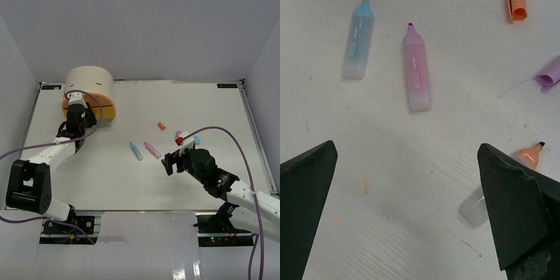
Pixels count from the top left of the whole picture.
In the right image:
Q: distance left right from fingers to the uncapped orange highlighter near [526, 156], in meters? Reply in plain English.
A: The left-right offset of the uncapped orange highlighter near [526, 156] with respect to the end effector is 0.111 m to the right.
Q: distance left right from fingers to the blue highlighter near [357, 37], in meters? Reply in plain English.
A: The left-right offset of the blue highlighter near [357, 37] with respect to the end effector is 0.061 m to the left.
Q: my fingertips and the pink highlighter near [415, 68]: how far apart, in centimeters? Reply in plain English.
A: The gap from the gripper tips to the pink highlighter near [415, 68] is around 15.2 cm.
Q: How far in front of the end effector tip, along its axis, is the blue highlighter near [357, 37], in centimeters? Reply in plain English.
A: Moving straight along its axis, the tool tip reaches the level of the blue highlighter near [357, 37] after 17.6 cm.
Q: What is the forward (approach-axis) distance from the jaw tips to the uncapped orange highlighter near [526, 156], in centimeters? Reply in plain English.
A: The approach-axis offset between the TCP and the uncapped orange highlighter near [526, 156] is 5.4 cm.
